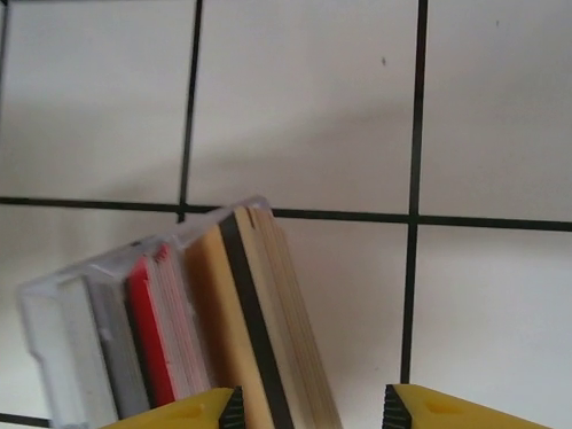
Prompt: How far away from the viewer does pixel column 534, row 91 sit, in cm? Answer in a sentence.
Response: Seen from the camera, pixel column 534, row 91 lies at a depth of 18.1 centimetres.

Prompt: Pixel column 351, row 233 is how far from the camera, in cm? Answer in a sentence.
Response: The distance between the lens and pixel column 351, row 233 is 18.7 centimetres.

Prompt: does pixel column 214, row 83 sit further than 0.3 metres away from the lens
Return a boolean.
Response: False

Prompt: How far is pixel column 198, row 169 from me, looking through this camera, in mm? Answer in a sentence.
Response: Pixel column 198, row 169 is at a depth of 203 millimetres.

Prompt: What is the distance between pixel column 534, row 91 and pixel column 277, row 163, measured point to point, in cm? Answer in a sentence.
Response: Pixel column 534, row 91 and pixel column 277, row 163 are 10.9 centimetres apart.

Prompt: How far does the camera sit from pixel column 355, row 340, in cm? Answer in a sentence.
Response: From the lens, pixel column 355, row 340 is about 18.1 centimetres away.

